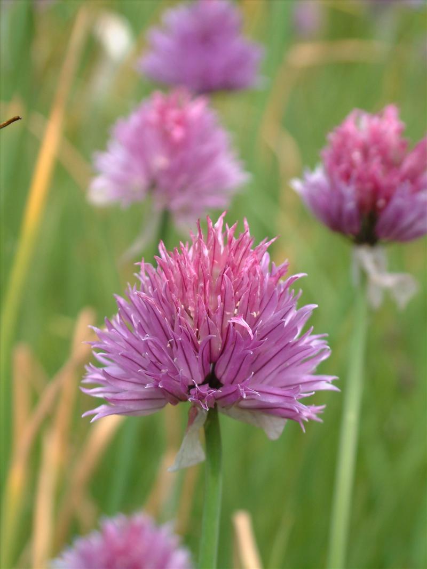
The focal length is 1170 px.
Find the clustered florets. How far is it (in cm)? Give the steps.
Location: (211, 334)
Edge pixels: (94, 343), (322, 336)
Span in the image = √((322 - 94)² + (343 - 336)²) = 228 px
Real span ≈ 3.1 cm
Depth = focal length · real span / span in the image = 1170 · 3.1 / 228 = 15.9 cm
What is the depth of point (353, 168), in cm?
20.1
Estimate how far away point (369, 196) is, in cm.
19.8
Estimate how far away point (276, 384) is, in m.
0.163
